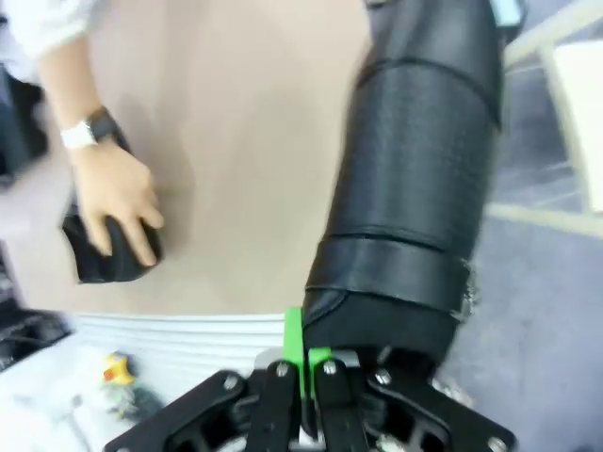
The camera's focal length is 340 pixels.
Need the closer of the surface at (x=544, y=194) and the surface at (x=448, y=38) to the camera. the surface at (x=448, y=38)
What's the extra depth of the surface at (x=572, y=404) beyond the surface at (x=177, y=292)? 60.5 centimetres
Say how far the surface at (x=131, y=170) is from the surface at (x=544, y=39). 69.3 centimetres
What's the depth to the surface at (x=544, y=39)? 42.2 centimetres
Can you tell how far the surface at (x=131, y=170) is from the camera? 38.2 centimetres
Looking at this photo, what's the depth of the surface at (x=256, y=65)? 39.1 centimetres
